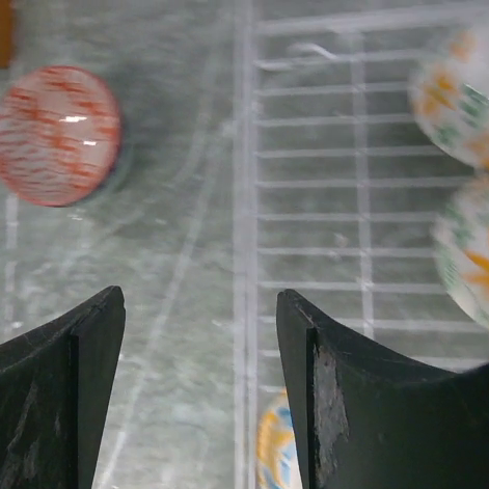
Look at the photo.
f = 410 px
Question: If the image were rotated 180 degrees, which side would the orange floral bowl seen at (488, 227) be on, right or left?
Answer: left

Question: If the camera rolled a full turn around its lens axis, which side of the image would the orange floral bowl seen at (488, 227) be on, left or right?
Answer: right

